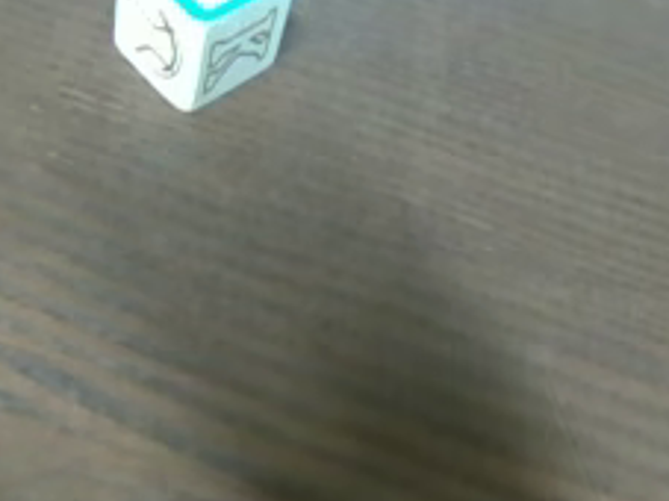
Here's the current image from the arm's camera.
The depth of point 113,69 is 23 cm.
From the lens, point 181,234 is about 21 cm away.
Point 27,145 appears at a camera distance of 21 cm.
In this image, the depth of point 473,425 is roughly 20 cm.
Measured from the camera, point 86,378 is 19 cm away.
